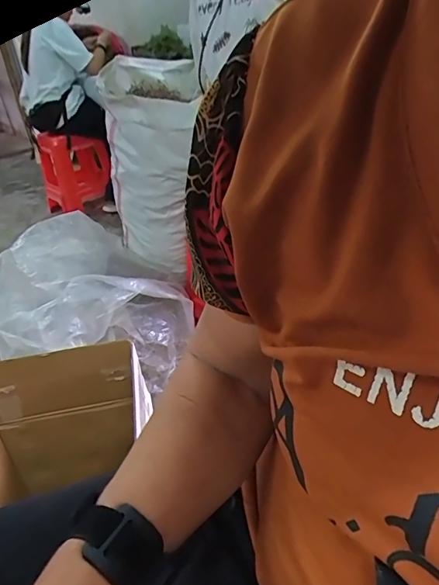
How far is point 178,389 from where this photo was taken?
309mm

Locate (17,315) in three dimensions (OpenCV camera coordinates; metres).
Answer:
(-0.528, 0.060, 1.150)

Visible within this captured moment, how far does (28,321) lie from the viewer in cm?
112.0

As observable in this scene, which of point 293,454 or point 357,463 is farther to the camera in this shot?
point 293,454

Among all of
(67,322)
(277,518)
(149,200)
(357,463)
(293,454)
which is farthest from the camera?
(149,200)

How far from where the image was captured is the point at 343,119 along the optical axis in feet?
0.543

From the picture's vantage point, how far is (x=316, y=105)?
6.91 inches

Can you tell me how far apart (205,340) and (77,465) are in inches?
27.51

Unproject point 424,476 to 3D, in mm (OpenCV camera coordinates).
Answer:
(74, 66, 158)

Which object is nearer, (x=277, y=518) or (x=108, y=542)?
(x=108, y=542)

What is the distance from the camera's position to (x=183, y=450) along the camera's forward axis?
0.926 feet

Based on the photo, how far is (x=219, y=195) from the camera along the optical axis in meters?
0.209

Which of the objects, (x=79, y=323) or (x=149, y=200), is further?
(x=149, y=200)

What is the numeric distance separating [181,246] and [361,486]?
4.272ft

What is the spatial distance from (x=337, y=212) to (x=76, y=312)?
1.032 metres

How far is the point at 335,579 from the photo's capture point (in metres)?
0.218

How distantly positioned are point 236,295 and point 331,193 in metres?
0.087

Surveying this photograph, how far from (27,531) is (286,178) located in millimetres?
389

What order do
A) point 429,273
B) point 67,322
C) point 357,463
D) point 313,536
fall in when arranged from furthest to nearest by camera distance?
1. point 67,322
2. point 313,536
3. point 357,463
4. point 429,273

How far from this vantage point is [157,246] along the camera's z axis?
1393 millimetres

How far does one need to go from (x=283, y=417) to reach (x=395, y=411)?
2.37 inches

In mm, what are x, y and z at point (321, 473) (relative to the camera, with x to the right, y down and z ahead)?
(45, 79, 192)

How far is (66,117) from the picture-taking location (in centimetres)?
246.3
